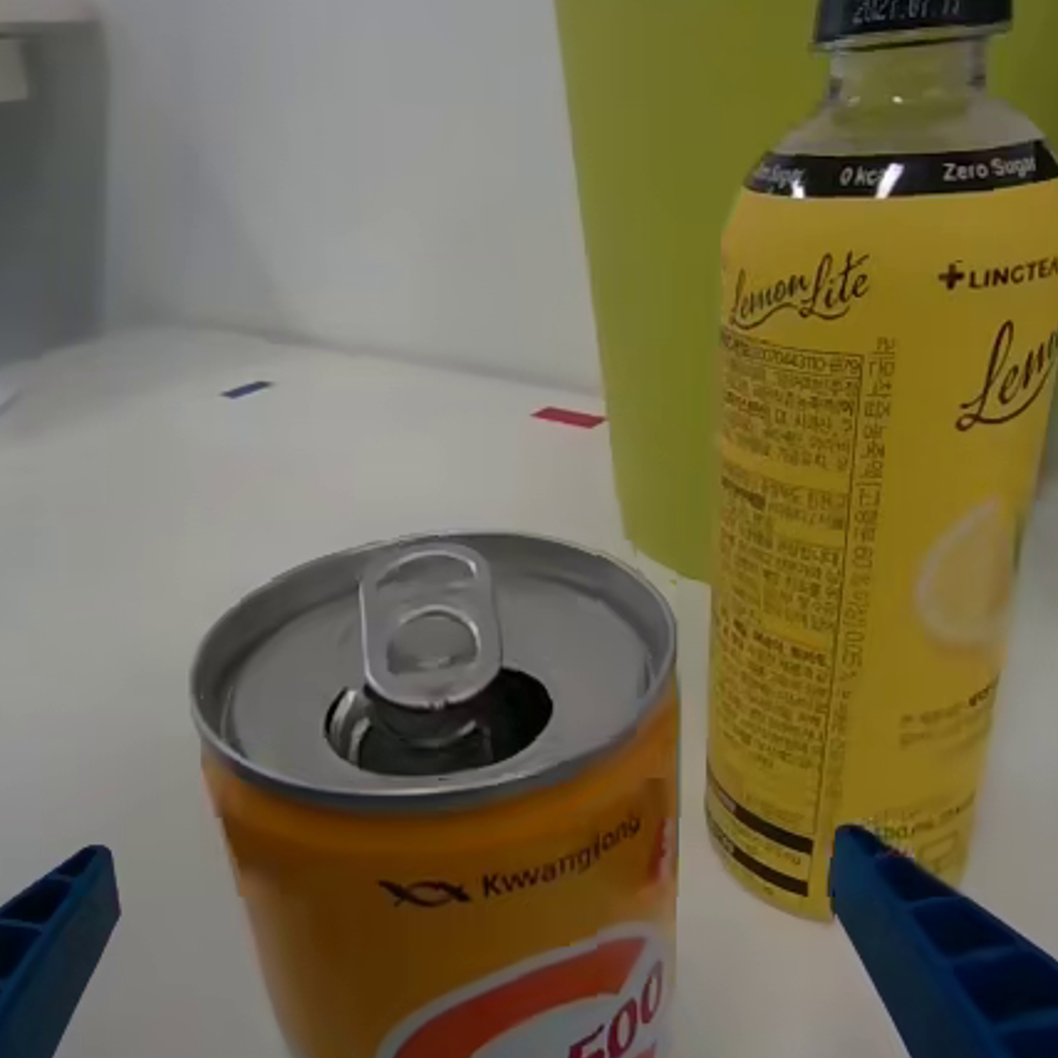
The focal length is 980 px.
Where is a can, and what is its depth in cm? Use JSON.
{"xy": [452, 836], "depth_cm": 8.5}
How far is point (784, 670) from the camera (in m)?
0.20
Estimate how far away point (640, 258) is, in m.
0.34
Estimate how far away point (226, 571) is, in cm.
42.9
